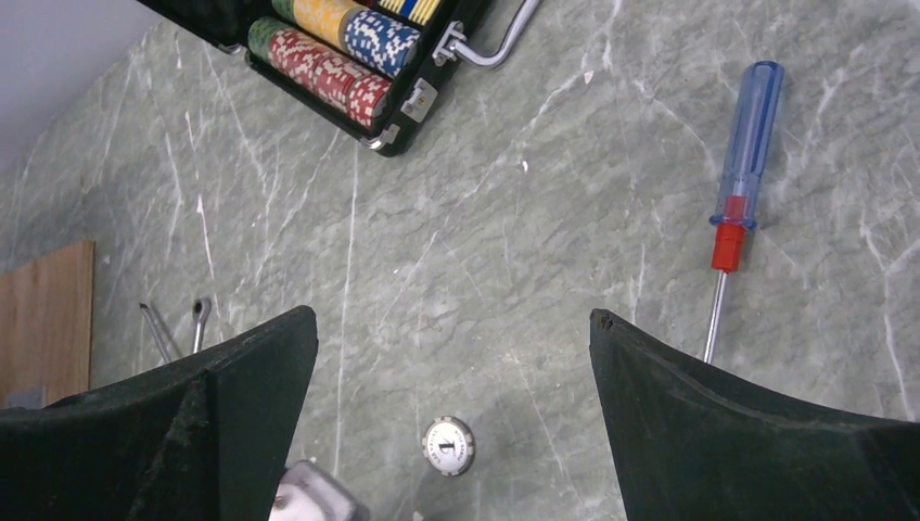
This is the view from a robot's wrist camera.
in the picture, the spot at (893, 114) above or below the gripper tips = above
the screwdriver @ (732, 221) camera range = 0.255 metres
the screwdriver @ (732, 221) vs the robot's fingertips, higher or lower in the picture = higher
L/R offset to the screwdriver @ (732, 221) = right 0.150 metres
